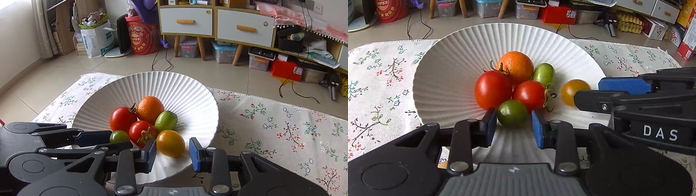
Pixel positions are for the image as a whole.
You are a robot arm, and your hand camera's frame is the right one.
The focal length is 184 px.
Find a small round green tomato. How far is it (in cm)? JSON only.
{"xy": [512, 113], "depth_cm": 14.9}
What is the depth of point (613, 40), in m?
1.11
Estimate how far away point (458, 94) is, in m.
0.18
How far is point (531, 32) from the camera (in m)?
0.26
